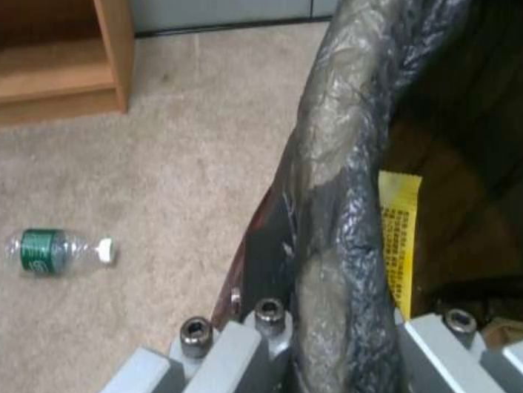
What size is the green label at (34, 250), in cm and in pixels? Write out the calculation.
Physical size ~ 5.2 cm
Opposite edges: (21, 250), (52, 252)
Size in the image = sqrt((52 - 21)**2 + (252 - 250)**2) = 31 px
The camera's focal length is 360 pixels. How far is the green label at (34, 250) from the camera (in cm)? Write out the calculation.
Distance = focal length * physical size / size in the image = 360 * 5.2 / 31 = 60.4 cm
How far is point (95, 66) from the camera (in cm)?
88.8
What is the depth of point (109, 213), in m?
0.704
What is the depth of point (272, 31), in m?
1.101
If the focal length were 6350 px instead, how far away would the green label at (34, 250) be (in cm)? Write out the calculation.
Distance = focal length * physical size / size in the image = 6350 * 5.2 / 31 = 1065.2 cm
